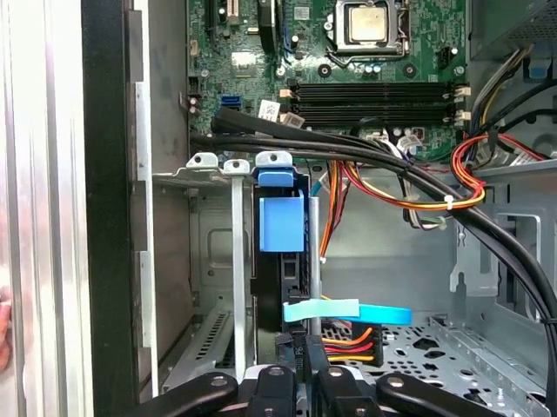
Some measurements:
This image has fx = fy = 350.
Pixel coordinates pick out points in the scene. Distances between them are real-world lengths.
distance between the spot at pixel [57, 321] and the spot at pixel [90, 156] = 0.26 m.
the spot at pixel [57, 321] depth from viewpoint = 0.33 m.
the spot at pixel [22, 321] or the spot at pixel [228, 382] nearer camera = The spot at pixel [228, 382].
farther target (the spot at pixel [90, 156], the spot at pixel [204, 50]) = The spot at pixel [204, 50].
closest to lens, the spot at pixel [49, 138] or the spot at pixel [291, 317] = The spot at pixel [291, 317].
